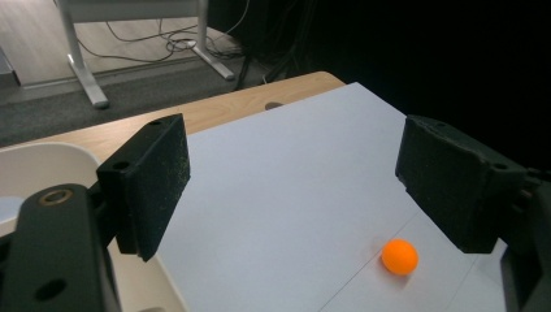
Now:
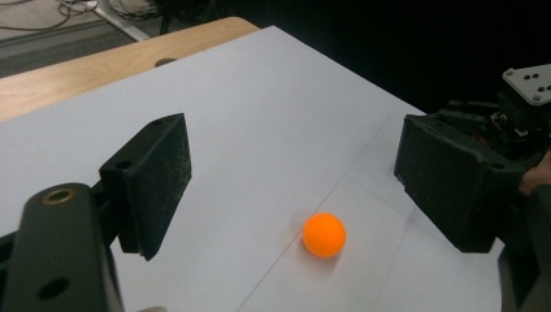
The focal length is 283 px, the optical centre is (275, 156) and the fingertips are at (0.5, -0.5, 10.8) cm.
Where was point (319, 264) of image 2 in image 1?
[393, 280]
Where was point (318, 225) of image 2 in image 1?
[395, 248]
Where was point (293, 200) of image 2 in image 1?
[372, 227]
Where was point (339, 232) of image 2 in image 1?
[413, 255]
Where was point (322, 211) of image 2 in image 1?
[399, 237]
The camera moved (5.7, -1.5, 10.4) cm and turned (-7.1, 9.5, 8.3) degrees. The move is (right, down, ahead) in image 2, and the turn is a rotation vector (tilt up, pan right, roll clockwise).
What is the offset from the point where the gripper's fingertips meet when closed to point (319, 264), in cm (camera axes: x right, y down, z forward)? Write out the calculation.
In image 1: (393, 280)
Lens distortion: small
Corrected for the turn = (393, 280) rotated by (7.1, -9.5, -8.3) degrees = (350, 222)
Shift in y = 222 - 264 = -42 px
Pixels from centre = 222 - 156 = 66 px
Depth = (focal length * move down - pixels from centre * move ahead) / shift = (283 * (-1.5) - 66 * 10.4) / (-42) = (-424.5 - 686.4) / (-42) = -1110.9 / (-42) = 26.5 cm
Right of the camera = (x - centre x) * depth / focal length = (319 - 275) * 26.5 / 283 = 4.1 cm
Down from the camera = (y - centre y) * depth / focal length = (264 - 156) * 26.5 / 283 = 10.1 cm
Offset = (right, down, depth) - fingertips = (4.1, 10.1, 26.5) - (0.5, -0.5, 10.8) = (3.6, 10.6, 15.7) cm
If I closed now, would that point be between the fingertips? no
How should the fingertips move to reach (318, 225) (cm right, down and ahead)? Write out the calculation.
In image 1: (395, 248)
Lens distortion: small
Corrected for the turn = (395, 248) rotated by (7.1, -9.5, -8.3) degrees = (349, 193)
Shift in y = 193 - 225 = -32 px
Pixels from centre = 193 - 156 = 37 px
Depth = (focal length * move down - pixels from centre * move ahead) / shift = (283 * (-1.5) - 37 * 10.4) / (-32) = (-424.5 - 384.8) / (-32) = -809.3 / (-32) = 25.3 cm
Right of the camera = (x - centre x) * depth / focal length = (318 - 275) * 25.3 / 283 = 3.8 cm
Down from the camera = (y - centre y) * depth / focal length = (225 - 156) * 25.3 / 283 = 6.2 cm
Offset = (right, down, depth) - fingertips = (3.8, 6.2, 25.3) - (0.5, -0.5, 10.8) = (3.3, 6.7, 14.5) cm
If I closed now, would that point be between the fingertips? no
